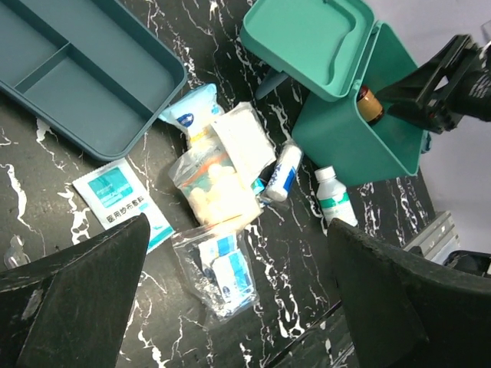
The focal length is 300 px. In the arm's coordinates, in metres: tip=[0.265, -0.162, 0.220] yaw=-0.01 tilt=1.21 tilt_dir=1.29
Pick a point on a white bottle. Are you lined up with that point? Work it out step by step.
White bottle: pixel (333, 197)
Where the gripper would land if lowered vertically: (125, 244)
Gap right in the picture ≈ 0.285 m
Gap up in the picture ≈ 0.080 m
Picture right, in the arm's axes = (cos(yaw), sin(yaw)) = (cos(-0.01), sin(-0.01)) = (1.000, -0.010)
Picture up, in the arm's axes = (-sin(yaw), cos(yaw)) = (0.010, 1.000)
Move = gap right × picture right + gap up × picture up = 0.285 × (1.000, -0.010) + 0.080 × (0.010, 1.000) = (0.286, 0.077) m
Target = tip + move = (0.265, -0.162) + (0.286, 0.077) = (0.551, -0.085) m
Length of the move = √(0.286² + 0.077²) = 0.296 m
Lined up (within 0.02 m)? 0.296 ≥ 0.02, so no
